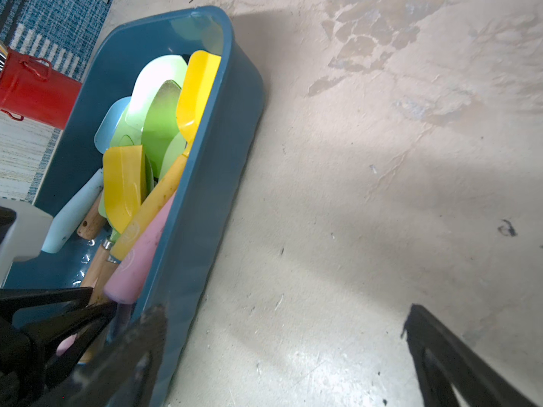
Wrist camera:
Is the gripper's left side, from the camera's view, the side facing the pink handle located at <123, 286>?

yes

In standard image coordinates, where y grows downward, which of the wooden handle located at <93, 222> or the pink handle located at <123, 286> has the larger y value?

the pink handle

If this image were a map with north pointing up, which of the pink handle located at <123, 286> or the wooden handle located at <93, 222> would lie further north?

the wooden handle

